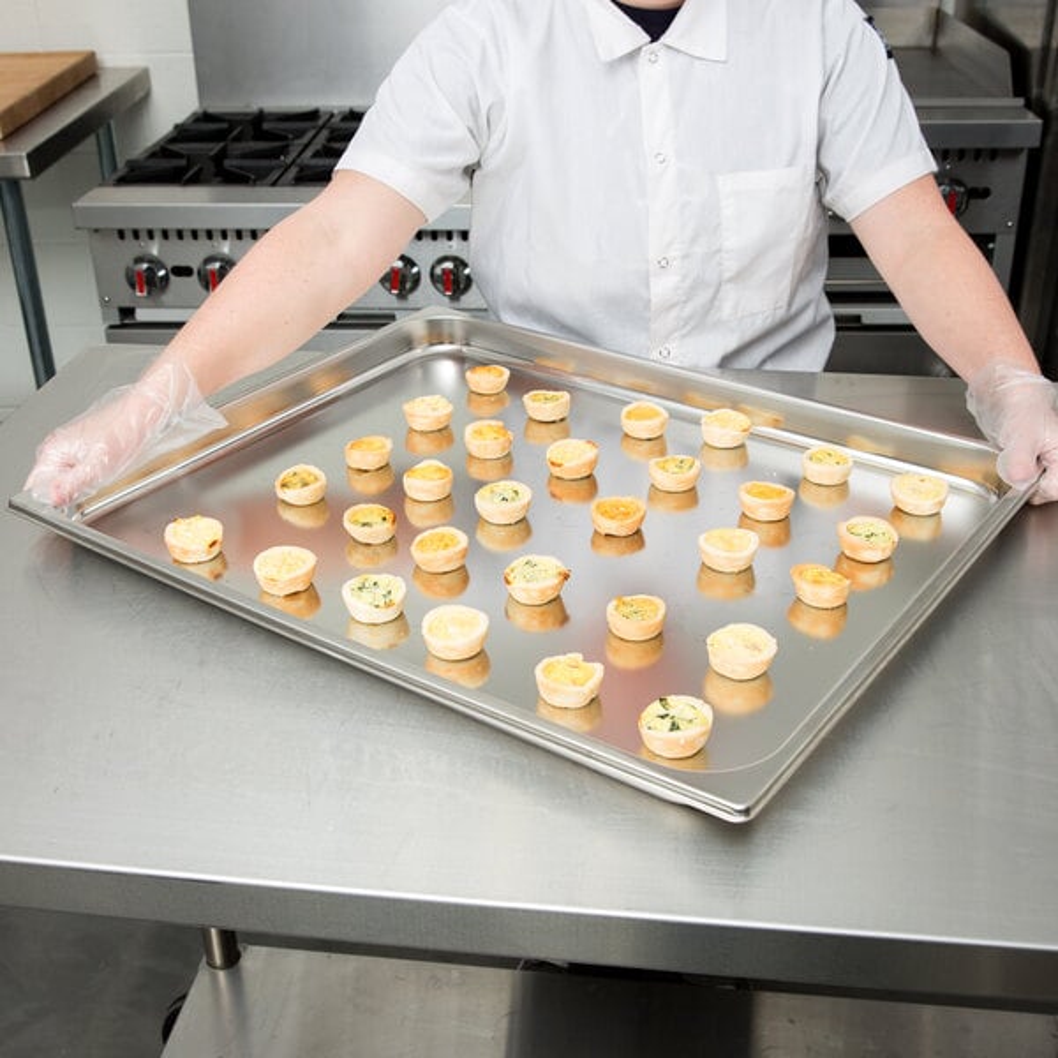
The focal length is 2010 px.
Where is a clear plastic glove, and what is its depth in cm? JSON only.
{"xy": [120, 434], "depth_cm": 162.1}
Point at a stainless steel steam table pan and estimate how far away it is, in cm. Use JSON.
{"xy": [568, 536], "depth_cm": 157.5}
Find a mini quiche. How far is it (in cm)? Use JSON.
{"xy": [676, 725], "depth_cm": 133.8}
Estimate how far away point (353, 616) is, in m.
1.482
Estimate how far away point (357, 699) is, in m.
1.401
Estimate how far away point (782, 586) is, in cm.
150.9
